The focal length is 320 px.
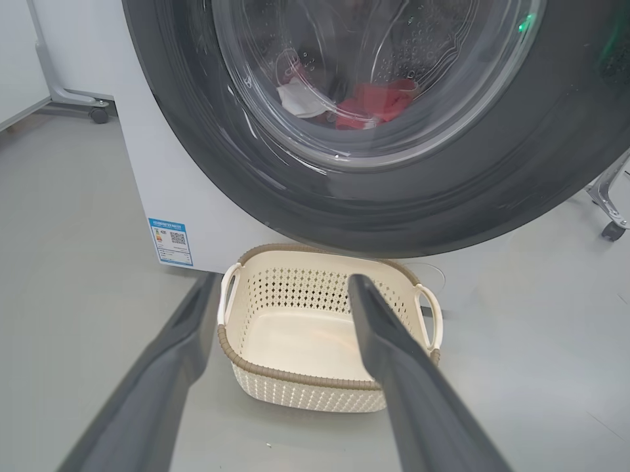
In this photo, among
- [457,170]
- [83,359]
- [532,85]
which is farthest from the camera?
[83,359]

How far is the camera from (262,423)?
42.3 centimetres

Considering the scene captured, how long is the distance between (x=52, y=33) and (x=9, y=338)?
0.94m

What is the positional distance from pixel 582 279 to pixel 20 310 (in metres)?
1.19

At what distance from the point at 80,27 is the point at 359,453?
1.26m

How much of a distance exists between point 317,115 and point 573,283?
74.5 centimetres

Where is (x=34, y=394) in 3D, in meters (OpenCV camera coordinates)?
(-0.397, 0.225, 0.395)

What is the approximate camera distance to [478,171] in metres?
0.37

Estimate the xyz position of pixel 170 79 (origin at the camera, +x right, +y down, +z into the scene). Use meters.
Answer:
(-0.159, -0.173, 0.346)

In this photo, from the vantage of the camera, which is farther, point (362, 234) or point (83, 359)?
point (83, 359)

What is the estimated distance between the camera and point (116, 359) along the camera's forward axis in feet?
1.50

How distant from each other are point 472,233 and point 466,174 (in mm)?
76

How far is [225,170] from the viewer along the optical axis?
40.1 cm

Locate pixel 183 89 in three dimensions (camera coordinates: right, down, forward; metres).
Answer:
(-0.148, -0.165, 0.354)

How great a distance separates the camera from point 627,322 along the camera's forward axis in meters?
0.70

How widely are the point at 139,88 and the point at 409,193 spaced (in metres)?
0.35

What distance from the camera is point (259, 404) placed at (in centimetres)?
44.4

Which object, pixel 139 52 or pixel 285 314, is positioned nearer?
pixel 139 52

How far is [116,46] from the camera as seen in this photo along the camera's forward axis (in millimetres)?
348

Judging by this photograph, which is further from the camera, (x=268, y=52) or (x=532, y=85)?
(x=268, y=52)

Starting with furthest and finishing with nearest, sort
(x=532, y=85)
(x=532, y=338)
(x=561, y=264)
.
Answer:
(x=561, y=264)
(x=532, y=338)
(x=532, y=85)

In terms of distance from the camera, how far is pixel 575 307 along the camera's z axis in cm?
71.0

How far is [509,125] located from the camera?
34.3 cm
